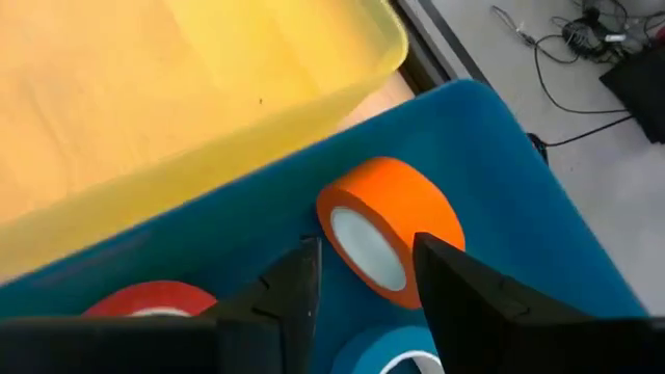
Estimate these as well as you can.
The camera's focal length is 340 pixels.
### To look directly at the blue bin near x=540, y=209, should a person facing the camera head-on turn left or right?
left

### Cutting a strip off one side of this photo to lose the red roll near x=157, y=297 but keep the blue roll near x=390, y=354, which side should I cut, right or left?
left

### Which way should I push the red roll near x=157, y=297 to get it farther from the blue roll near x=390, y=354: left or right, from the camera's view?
left

